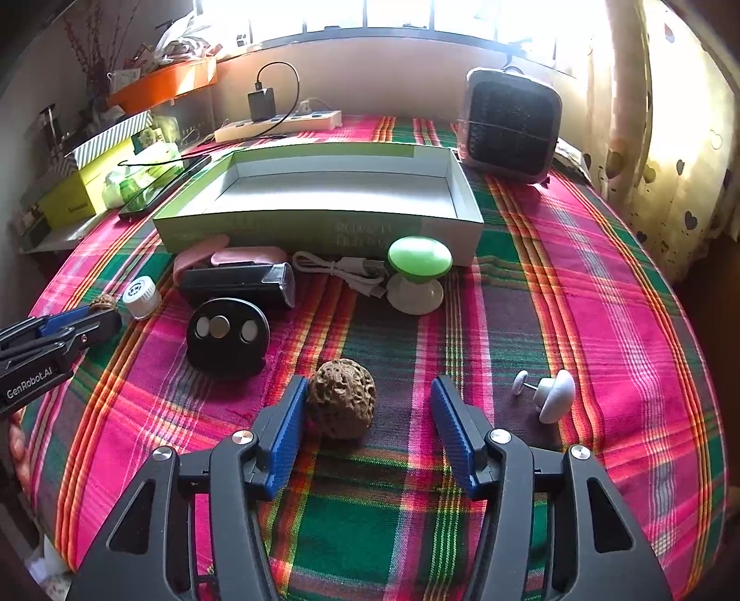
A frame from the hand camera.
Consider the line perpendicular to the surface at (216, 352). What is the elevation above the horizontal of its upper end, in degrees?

53°

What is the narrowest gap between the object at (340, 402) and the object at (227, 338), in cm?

3.2 cm

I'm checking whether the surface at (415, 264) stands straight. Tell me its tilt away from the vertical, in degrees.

85°

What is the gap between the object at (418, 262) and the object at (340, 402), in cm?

5.1 cm

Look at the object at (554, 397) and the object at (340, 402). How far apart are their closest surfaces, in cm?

6.5 cm

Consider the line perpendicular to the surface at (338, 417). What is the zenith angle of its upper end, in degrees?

54°

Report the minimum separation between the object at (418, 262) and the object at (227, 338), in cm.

6.6 cm

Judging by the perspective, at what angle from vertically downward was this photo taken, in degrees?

42°

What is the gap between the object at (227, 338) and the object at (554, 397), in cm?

11.6 cm

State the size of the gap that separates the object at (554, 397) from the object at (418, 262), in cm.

5.8 cm

